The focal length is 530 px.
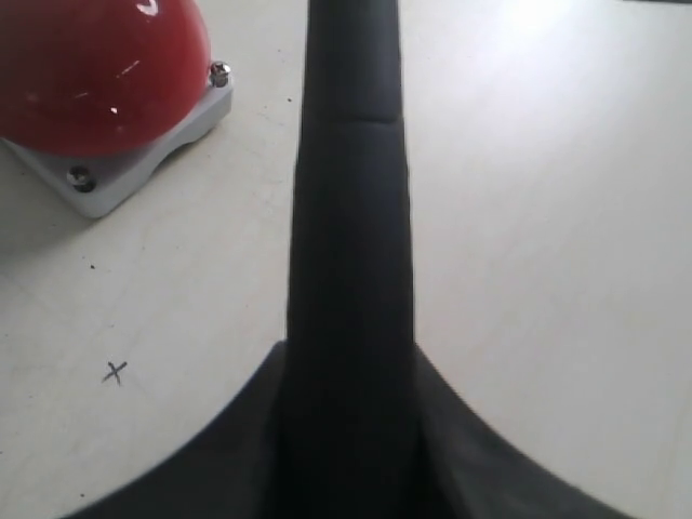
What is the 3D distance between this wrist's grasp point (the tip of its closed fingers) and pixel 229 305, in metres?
0.120

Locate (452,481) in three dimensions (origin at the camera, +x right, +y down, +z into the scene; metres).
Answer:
(0.013, 0.030, 0.065)

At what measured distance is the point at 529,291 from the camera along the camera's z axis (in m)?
0.275

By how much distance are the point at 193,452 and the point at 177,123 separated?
17.8 centimetres

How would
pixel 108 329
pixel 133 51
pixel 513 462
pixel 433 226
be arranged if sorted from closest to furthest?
pixel 513 462 → pixel 133 51 → pixel 108 329 → pixel 433 226

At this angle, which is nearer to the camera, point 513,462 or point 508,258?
point 513,462

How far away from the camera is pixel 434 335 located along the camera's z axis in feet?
0.826

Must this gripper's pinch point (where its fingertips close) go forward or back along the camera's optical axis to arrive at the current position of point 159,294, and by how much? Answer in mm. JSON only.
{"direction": "forward", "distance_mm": 102}

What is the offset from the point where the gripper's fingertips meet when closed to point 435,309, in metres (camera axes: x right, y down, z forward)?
(0.042, 0.004, 0.137)

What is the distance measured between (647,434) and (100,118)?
28.7 centimetres

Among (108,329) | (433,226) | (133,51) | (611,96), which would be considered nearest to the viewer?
(133,51)

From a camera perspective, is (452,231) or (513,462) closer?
(513,462)

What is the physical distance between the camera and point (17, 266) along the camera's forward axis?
0.209 m

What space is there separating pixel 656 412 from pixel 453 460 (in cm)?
25.9

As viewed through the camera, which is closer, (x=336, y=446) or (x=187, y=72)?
(x=336, y=446)

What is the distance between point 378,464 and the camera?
0.070 meters

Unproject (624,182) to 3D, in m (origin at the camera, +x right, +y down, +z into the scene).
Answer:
(0.167, -0.032, 0.319)

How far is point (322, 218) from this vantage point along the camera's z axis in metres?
0.077

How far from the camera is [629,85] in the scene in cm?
34.8

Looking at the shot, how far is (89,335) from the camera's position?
0.685ft

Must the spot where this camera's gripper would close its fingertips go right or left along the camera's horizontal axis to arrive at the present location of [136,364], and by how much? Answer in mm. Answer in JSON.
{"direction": "left", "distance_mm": 83}

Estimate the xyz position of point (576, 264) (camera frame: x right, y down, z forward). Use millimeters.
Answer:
(126, 16, 290)

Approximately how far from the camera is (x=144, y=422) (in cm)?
20.5

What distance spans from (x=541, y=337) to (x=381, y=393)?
217 mm

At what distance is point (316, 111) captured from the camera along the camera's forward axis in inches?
3.17

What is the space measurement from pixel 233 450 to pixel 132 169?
16.5 centimetres

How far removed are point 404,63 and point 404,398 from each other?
25.2 cm
